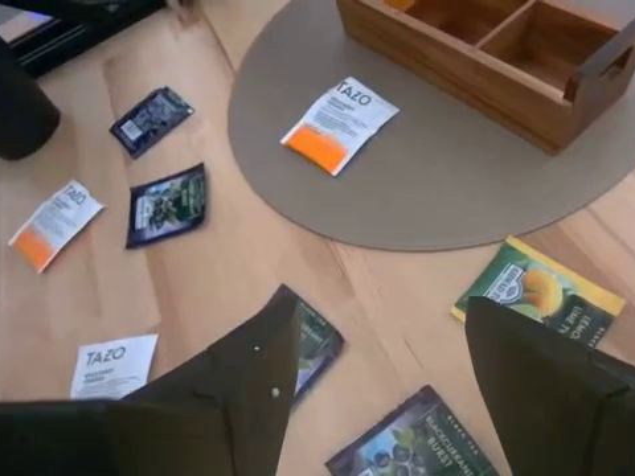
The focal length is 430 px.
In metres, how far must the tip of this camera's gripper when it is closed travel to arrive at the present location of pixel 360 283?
0.186

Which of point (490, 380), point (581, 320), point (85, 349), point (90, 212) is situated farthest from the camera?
point (90, 212)

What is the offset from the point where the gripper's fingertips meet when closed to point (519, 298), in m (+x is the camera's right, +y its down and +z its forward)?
(0.105, 0.017, 0.145)

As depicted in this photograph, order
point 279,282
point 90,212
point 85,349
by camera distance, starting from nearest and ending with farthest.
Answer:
point 279,282
point 85,349
point 90,212

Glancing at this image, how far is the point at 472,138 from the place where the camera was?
31.9 centimetres

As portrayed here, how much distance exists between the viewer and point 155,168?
41.4 cm

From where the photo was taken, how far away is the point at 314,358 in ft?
0.904

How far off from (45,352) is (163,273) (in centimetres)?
11.0

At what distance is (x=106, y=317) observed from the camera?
0.348 metres

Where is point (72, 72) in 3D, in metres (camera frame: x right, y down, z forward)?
(-0.298, -0.203, 0.545)

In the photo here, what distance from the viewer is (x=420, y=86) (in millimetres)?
359

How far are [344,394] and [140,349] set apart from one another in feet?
0.517

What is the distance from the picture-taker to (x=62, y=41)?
55.0 cm

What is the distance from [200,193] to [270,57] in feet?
0.547

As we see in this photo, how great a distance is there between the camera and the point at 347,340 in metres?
0.278

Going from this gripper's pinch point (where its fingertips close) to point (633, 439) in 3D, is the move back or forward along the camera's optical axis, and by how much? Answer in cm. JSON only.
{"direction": "back", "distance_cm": 5.7}

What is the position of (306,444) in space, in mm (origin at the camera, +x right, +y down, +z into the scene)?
(-6, 124, 256)

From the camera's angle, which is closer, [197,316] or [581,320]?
[581,320]

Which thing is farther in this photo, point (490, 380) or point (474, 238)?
point (474, 238)

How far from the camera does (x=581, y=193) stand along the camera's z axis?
273mm

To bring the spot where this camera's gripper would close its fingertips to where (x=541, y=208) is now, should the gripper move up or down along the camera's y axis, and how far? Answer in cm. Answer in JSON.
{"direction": "up", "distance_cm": 3.9}

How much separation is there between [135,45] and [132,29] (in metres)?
0.036

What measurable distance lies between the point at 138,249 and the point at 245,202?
0.327 ft

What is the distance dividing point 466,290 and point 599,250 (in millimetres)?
85

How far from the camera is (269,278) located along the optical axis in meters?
0.318

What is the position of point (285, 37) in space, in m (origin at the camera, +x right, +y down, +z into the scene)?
(-0.032, -0.207, 0.447)

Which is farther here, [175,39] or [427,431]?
[175,39]
